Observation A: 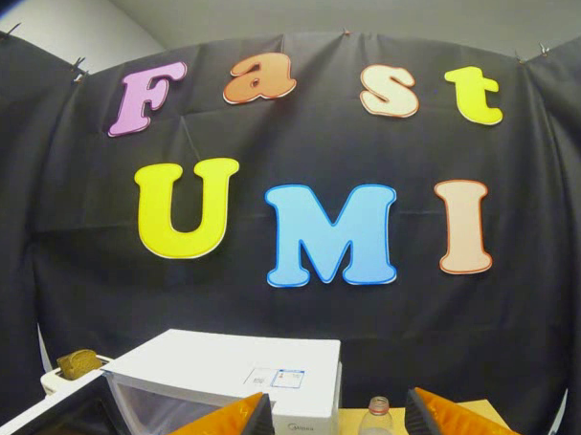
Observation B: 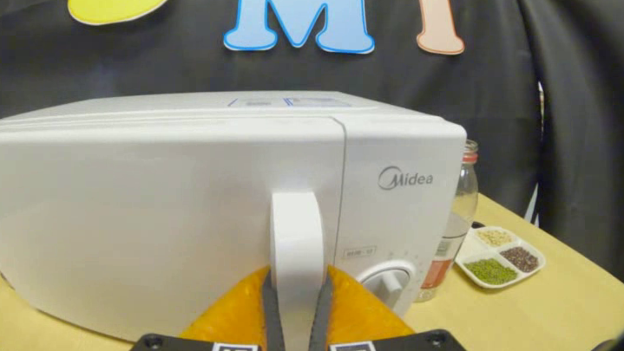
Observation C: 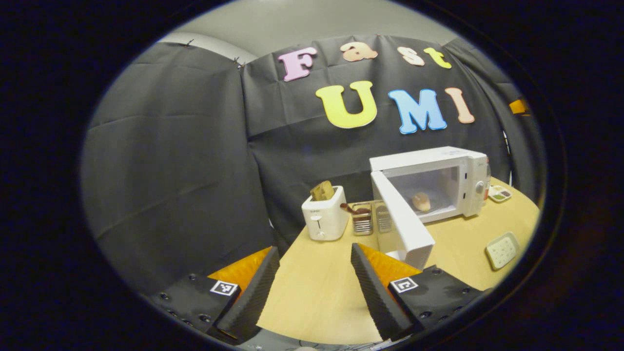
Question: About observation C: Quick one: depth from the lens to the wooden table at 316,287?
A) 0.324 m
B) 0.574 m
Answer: A

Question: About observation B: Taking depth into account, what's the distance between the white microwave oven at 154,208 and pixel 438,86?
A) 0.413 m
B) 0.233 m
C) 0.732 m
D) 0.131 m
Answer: C

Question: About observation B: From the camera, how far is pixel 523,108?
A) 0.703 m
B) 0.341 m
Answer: A

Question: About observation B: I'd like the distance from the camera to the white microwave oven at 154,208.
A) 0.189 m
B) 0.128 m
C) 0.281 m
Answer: B

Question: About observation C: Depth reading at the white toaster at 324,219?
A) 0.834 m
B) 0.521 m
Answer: B

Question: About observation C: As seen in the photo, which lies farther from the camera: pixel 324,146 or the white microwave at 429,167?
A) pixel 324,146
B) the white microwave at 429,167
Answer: A

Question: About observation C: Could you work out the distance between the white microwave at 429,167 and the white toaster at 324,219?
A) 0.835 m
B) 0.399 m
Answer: B

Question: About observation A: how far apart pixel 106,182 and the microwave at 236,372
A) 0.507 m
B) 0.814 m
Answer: B

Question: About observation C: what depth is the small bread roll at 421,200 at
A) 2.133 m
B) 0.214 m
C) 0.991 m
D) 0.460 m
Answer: D

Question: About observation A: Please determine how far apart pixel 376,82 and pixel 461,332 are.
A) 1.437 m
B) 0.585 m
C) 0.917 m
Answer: C

